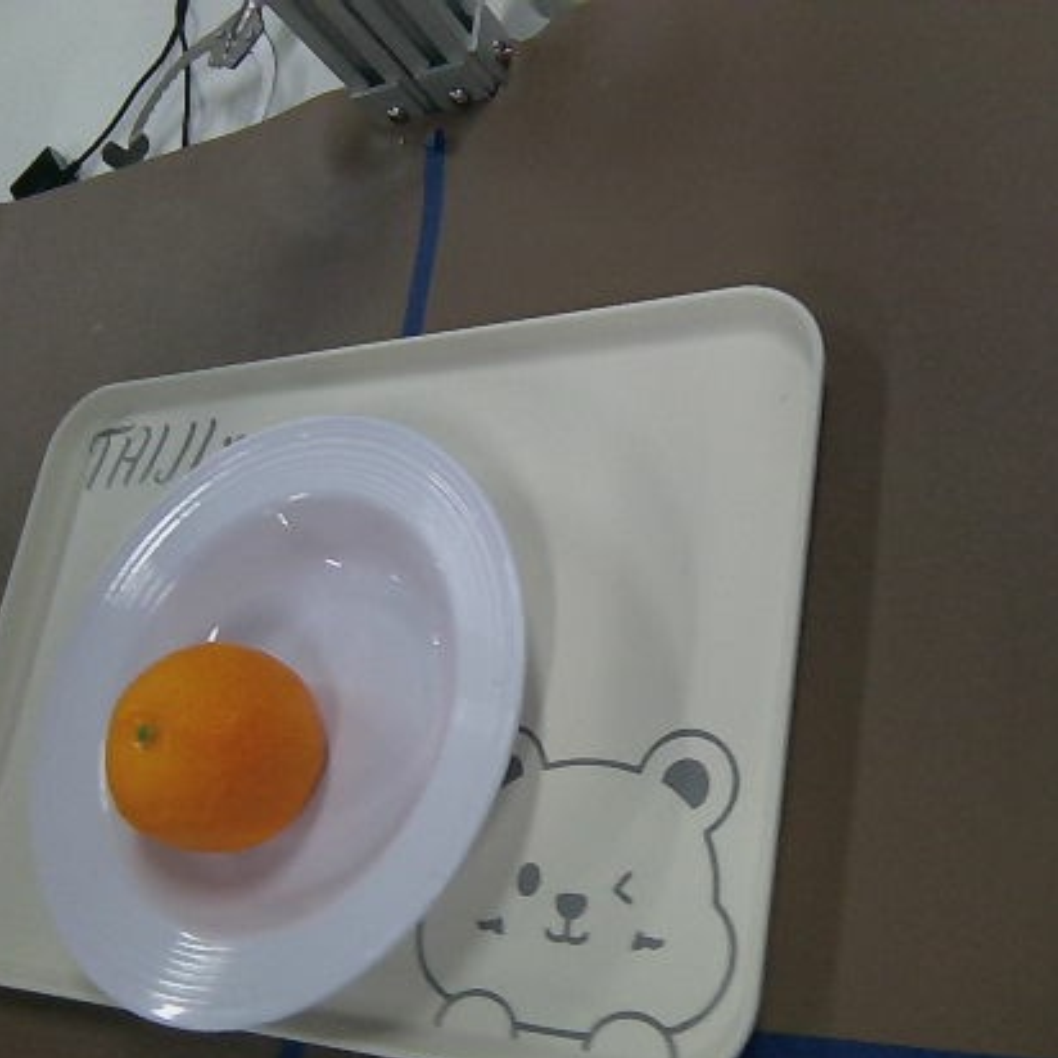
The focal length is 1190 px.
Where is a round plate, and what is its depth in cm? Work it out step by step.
Pixel: (332, 545)
Edge pixels: (151, 1019), (407, 430)
Size in the image = sqrt((407 - 151)**2 + (1019 - 430)**2) = 642 px
True size ~ 23.1 cm
Distance = focal length * true size / size in the image = 1190 * 23.1 / 642 = 42.8 cm
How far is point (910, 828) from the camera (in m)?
0.34
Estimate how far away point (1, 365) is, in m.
0.60
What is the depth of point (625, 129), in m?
0.47
